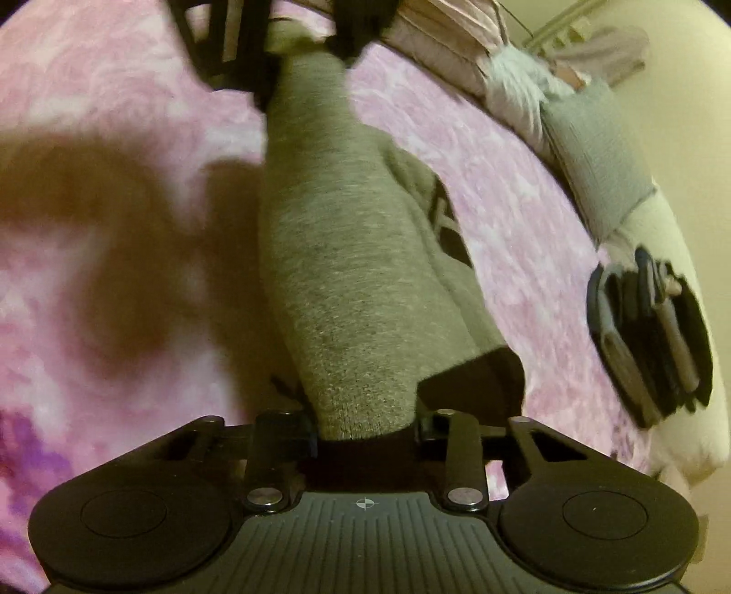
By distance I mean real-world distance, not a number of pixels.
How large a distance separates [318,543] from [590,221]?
3.520ft

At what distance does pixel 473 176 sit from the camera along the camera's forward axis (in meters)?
0.46

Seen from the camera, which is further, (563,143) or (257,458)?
(563,143)

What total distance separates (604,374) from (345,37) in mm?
671

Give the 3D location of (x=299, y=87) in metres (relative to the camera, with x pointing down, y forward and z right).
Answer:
(-0.109, 0.139, -0.028)

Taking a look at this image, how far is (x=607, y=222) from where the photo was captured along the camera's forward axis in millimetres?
783

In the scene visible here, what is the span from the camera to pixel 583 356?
1.574 feet

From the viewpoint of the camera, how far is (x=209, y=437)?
0.07 m

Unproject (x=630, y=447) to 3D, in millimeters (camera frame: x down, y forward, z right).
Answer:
(297, 501, 589)

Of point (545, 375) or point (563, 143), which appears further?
point (563, 143)

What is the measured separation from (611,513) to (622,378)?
68.7 centimetres

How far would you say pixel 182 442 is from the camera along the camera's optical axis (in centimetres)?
7.2

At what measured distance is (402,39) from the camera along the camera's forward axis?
0.50 meters

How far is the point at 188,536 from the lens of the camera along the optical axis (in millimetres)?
41

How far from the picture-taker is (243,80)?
13.6 centimetres

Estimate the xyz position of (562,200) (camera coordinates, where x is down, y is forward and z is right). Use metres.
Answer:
(-0.287, 0.745, 0.547)

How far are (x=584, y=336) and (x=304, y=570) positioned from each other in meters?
0.63

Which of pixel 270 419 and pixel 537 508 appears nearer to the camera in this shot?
pixel 537 508

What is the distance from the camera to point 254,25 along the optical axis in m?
0.11

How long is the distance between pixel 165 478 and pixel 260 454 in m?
0.02

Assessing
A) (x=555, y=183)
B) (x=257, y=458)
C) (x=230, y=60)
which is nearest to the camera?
(x=257, y=458)

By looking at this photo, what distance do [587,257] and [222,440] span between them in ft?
2.95

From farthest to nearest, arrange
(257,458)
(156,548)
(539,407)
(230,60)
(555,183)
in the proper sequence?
(555,183)
(539,407)
(230,60)
(257,458)
(156,548)
